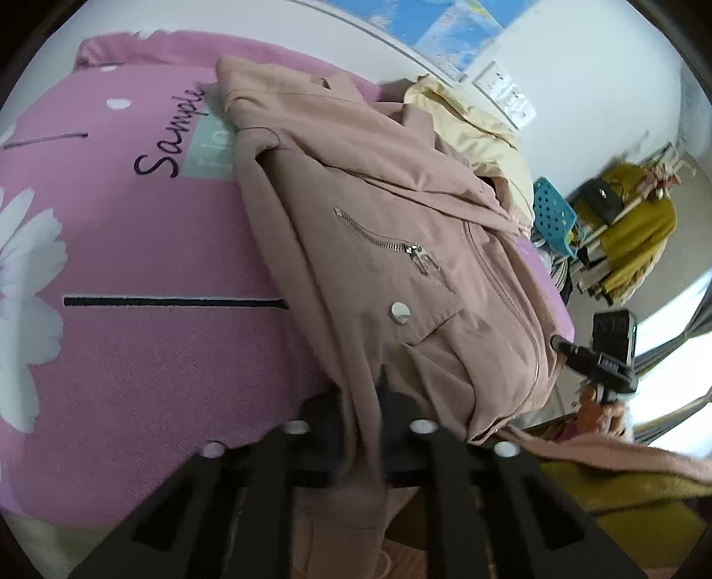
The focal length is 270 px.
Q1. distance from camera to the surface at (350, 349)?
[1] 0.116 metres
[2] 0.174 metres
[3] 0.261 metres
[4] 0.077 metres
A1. [1] 0.116 metres

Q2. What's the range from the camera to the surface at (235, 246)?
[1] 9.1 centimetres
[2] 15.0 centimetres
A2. [2] 15.0 centimetres

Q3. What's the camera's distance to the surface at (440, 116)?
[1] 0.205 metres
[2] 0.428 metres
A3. [2] 0.428 metres

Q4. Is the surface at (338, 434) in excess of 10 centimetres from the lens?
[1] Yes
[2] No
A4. [2] No

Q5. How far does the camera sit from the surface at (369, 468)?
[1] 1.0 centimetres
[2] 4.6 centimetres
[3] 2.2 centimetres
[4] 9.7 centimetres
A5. [4] 9.7 centimetres

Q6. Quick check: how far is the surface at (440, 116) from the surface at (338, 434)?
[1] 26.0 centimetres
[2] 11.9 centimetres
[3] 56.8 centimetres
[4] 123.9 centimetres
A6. [3] 56.8 centimetres

